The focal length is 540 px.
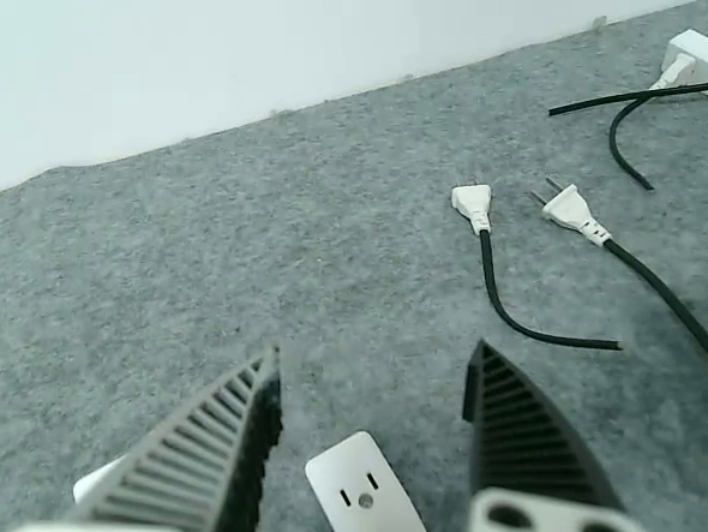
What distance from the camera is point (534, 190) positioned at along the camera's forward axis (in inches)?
13.83

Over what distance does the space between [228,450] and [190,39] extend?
1.251 ft

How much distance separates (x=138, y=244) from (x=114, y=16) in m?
0.16

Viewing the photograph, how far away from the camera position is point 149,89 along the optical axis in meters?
0.41

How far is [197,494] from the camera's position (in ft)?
0.27

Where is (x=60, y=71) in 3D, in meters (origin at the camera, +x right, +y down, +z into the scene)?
(-0.208, -0.138, 0.379)

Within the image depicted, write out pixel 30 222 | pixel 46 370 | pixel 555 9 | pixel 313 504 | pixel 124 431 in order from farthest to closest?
pixel 555 9, pixel 30 222, pixel 46 370, pixel 124 431, pixel 313 504

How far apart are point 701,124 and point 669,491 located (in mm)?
283

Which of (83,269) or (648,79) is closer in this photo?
(83,269)

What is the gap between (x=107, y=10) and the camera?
368 millimetres

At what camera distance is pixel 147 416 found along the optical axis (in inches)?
10.14

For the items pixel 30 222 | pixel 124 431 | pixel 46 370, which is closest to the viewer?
pixel 124 431

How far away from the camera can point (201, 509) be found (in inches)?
3.10

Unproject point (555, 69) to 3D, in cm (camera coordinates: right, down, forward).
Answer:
(17.0, -16.6, 46.4)

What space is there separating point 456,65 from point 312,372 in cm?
34.9

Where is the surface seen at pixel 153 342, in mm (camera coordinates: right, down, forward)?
(-108, 41, 289)

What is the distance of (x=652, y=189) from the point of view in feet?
1.11

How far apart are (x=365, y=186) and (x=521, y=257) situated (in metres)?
0.12

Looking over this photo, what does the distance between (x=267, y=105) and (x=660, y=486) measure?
381mm

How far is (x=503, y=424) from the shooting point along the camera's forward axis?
0.10 metres

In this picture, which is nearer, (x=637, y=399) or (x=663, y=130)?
(x=637, y=399)

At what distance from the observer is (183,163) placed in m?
0.41

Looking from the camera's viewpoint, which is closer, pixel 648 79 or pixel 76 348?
pixel 76 348
